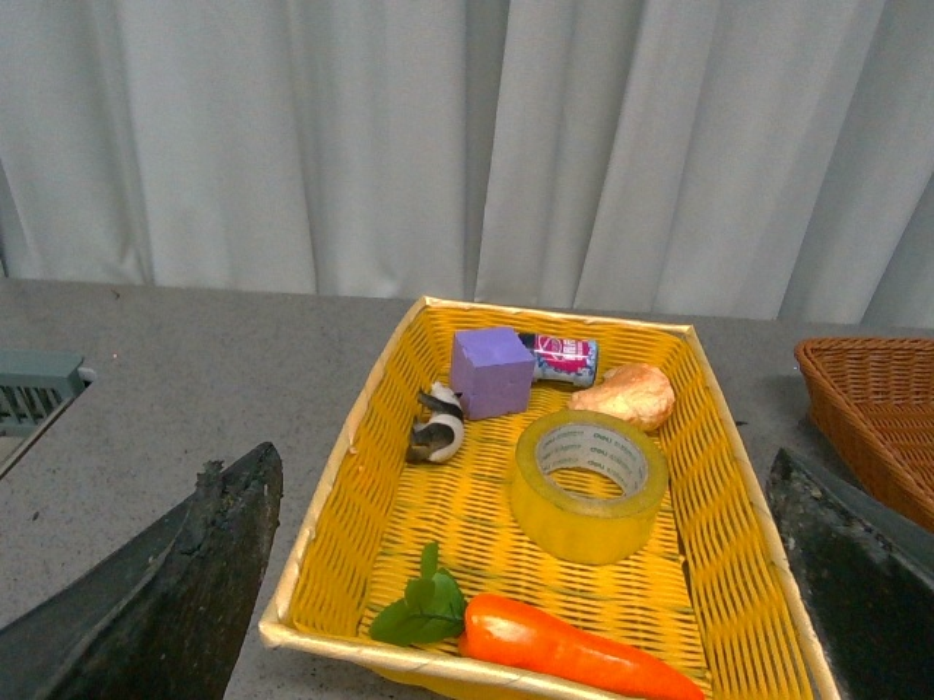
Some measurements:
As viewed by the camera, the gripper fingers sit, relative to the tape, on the left.
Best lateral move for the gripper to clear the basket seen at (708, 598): left.
